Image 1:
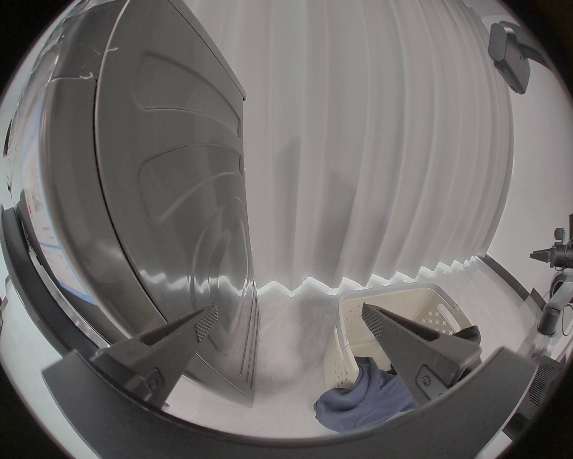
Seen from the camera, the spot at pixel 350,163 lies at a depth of 529 millimetres.
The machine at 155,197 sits 90 millimetres from the camera.
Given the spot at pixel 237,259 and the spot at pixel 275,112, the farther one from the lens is the spot at pixel 275,112.
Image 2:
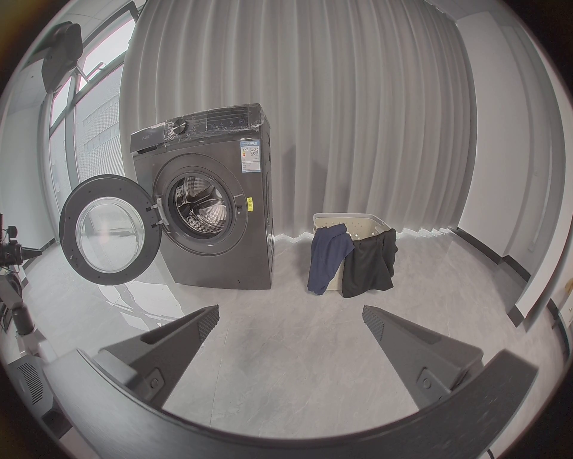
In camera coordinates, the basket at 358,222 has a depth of 856 millimetres.
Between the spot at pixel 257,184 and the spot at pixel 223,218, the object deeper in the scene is the spot at pixel 223,218.
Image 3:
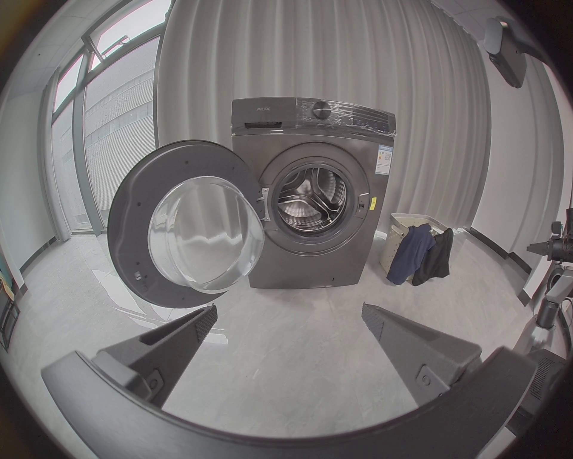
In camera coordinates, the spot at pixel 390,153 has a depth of 477 millimetres.
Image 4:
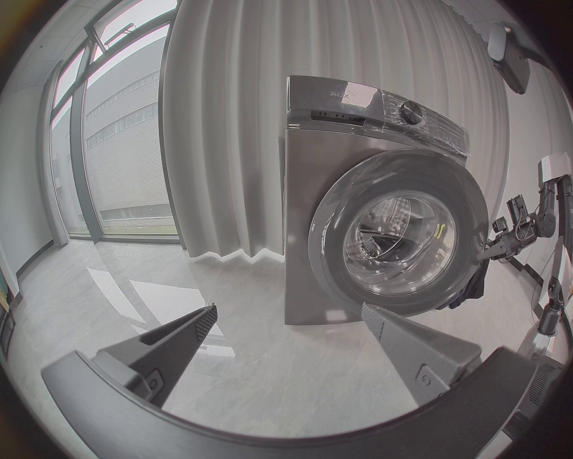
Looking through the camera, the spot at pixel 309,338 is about 560 millimetres away.
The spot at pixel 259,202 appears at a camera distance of 909 millimetres.
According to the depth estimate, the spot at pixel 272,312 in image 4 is 678 millimetres from the camera.
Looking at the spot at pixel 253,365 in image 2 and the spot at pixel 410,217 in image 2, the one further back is the spot at pixel 410,217 in image 2.
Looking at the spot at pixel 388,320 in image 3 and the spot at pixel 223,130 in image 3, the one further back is the spot at pixel 223,130 in image 3.
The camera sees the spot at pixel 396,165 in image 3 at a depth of 1030 millimetres.
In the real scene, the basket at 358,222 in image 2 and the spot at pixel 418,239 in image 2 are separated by 949 millimetres, point to point.
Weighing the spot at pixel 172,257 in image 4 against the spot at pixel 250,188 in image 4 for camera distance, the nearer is the spot at pixel 250,188 in image 4.
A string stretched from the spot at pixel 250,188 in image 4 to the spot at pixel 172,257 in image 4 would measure 815 millimetres.
